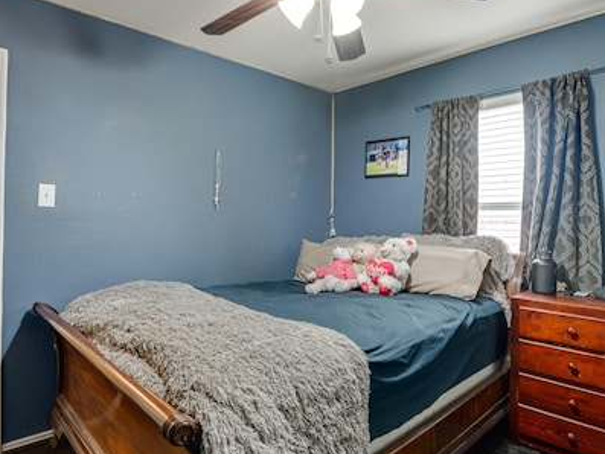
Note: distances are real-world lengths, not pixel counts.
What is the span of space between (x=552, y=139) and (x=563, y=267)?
0.77 metres

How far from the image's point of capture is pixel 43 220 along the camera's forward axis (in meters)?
2.19

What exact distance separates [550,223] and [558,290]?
1.33ft

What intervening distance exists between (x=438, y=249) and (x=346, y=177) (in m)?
1.35

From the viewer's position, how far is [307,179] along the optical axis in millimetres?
3635

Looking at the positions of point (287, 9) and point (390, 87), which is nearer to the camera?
point (287, 9)

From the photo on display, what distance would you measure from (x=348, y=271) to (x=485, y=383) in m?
0.96

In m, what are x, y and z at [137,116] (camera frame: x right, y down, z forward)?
(-1.05, -0.71, 2.53)

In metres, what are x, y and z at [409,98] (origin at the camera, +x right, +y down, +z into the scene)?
(0.86, -1.05, 3.28)

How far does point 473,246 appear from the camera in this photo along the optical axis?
265cm

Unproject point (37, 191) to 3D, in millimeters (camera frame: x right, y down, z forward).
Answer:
(-1447, -199, 2163)

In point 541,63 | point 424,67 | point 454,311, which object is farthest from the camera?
point 424,67

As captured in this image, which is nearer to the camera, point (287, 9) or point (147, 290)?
point (287, 9)

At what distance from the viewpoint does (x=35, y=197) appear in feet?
7.09

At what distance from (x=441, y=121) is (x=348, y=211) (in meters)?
1.13

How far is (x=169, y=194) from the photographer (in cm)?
271

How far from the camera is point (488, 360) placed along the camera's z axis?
2.25 metres

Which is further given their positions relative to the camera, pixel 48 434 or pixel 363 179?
pixel 363 179

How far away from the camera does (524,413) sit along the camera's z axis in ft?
7.31

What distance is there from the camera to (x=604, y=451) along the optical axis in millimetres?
1994

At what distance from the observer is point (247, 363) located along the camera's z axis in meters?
1.24

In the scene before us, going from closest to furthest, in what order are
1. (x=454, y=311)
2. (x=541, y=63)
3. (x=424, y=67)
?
(x=454, y=311), (x=541, y=63), (x=424, y=67)

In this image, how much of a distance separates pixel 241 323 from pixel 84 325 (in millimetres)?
800
